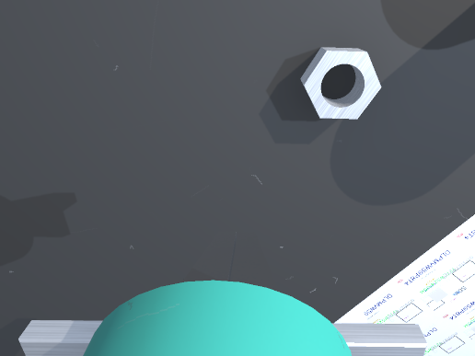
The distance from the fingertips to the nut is 0.13 meters.
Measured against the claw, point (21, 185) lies left.
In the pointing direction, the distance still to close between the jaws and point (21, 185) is 0.11 meters.
